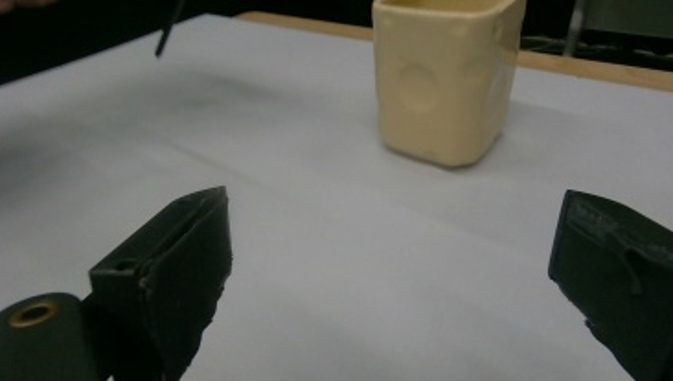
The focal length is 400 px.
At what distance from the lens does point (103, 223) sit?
0.29 meters

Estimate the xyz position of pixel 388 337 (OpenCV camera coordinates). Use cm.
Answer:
(2.6, 7.3, 19.6)

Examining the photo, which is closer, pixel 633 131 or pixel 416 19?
pixel 416 19

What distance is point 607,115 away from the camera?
12.85 inches

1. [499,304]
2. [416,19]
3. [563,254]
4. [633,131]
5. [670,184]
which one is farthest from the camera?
[633,131]

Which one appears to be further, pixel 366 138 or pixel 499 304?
pixel 366 138

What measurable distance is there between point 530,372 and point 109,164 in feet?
1.14

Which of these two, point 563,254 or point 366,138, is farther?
point 366,138

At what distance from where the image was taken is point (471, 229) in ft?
0.80

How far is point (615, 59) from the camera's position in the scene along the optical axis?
1719mm

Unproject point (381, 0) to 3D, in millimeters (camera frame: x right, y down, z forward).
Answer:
(30, -124, 261)

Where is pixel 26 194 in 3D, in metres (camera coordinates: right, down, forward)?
(-0.250, 0.003, 0.330)

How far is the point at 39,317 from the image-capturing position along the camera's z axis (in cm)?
6.2

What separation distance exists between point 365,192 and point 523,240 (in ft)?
0.35

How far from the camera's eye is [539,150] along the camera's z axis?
0.983 feet

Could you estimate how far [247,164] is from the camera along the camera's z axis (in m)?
0.33

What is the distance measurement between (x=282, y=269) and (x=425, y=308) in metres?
0.09

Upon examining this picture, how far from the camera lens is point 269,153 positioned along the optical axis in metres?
0.34

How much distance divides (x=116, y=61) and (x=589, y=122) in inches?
22.57

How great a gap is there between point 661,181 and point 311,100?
0.968 feet

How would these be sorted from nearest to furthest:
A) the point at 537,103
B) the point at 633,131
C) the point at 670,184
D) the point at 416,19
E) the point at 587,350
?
the point at 587,350 < the point at 416,19 < the point at 670,184 < the point at 633,131 < the point at 537,103

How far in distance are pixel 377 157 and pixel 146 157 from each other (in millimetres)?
202

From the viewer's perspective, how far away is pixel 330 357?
192 millimetres
